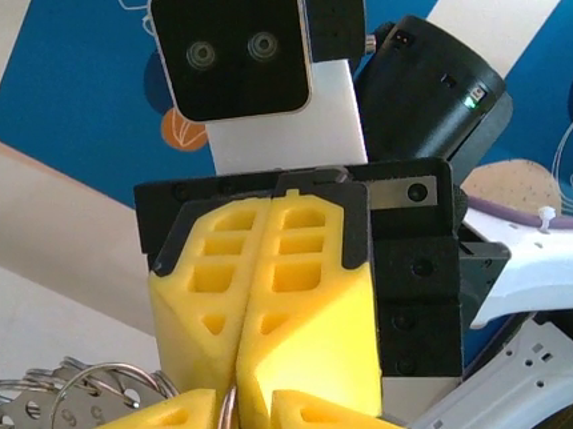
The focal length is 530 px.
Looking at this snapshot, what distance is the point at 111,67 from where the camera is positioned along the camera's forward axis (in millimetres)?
625

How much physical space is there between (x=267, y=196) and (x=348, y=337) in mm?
61

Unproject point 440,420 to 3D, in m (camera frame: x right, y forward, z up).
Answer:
(0.134, 0.468, -0.180)

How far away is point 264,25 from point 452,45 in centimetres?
10.3

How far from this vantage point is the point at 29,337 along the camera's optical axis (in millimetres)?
569

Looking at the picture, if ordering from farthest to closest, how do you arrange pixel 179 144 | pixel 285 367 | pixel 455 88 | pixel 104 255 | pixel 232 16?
pixel 104 255
pixel 179 144
pixel 455 88
pixel 232 16
pixel 285 367

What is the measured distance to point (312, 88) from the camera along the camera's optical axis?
16.1cm

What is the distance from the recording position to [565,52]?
65.9 cm

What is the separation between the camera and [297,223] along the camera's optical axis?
0.139 m

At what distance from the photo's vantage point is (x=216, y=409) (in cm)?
9.0

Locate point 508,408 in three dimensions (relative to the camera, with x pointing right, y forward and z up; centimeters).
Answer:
(18.1, 44.5, -15.9)

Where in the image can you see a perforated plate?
[64, 413]

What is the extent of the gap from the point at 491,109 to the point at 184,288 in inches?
7.02

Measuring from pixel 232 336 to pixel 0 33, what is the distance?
647 millimetres

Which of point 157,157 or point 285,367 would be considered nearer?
point 285,367

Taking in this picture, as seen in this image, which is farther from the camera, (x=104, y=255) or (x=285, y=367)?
(x=104, y=255)

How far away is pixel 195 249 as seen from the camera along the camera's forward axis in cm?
12.7

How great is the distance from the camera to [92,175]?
67.2 centimetres
